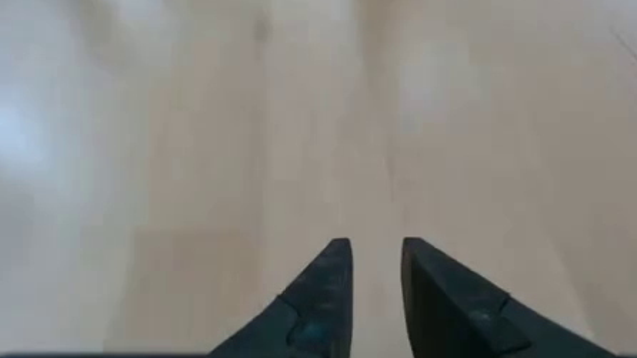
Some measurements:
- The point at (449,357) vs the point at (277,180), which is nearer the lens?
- The point at (449,357).
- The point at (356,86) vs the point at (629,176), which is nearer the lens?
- The point at (629,176).
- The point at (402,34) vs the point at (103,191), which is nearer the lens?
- The point at (103,191).
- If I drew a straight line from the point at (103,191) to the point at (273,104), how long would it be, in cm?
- 7.9 cm.
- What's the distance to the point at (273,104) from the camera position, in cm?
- 20.7 cm.
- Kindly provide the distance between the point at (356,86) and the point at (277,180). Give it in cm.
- 6.1 cm.
